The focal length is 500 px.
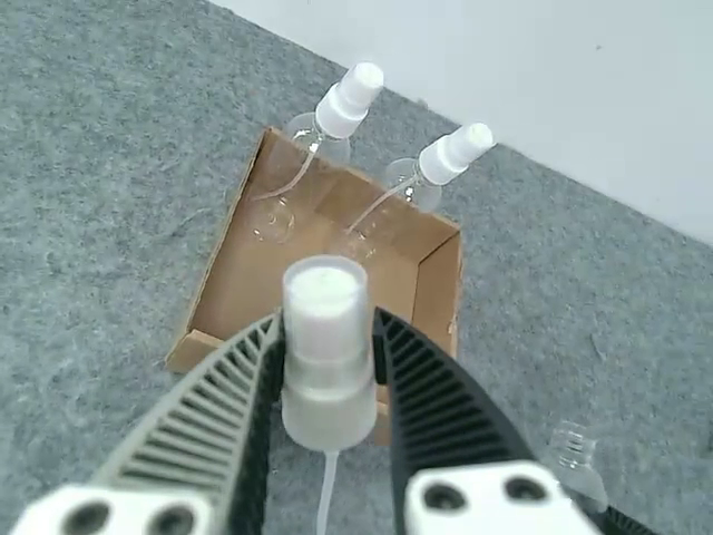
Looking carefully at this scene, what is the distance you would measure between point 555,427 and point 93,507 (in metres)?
0.40

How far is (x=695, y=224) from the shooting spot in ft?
2.18

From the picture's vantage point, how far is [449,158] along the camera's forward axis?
26.8cm

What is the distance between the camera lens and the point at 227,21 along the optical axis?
1.397 ft

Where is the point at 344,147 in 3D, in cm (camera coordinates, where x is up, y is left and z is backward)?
(6.9, 0.6, -28.2)

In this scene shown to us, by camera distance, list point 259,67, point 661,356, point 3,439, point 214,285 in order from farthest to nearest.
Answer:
point 661,356 > point 259,67 > point 214,285 > point 3,439

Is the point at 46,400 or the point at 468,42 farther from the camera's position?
the point at 468,42

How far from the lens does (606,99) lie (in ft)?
1.64

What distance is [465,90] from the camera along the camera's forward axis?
1.621ft

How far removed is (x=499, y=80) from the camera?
1.587 feet

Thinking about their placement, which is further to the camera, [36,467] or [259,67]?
[259,67]

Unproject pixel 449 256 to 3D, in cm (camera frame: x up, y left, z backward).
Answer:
(1.0, -6.9, -36.7)

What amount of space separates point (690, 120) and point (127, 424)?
0.58 metres

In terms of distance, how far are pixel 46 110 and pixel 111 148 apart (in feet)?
0.14

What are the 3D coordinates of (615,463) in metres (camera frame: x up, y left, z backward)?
(-0.160, -0.217, -0.421)

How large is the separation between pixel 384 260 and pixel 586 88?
27.9 centimetres

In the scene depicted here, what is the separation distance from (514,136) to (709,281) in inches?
13.54

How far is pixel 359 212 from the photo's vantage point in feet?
1.21

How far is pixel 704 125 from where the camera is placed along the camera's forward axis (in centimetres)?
52.0

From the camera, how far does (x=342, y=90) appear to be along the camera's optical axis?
0.800 feet

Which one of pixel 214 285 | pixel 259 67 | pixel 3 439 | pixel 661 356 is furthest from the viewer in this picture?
pixel 661 356

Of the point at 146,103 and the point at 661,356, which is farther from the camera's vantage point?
the point at 661,356

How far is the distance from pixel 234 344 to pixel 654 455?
46.7cm
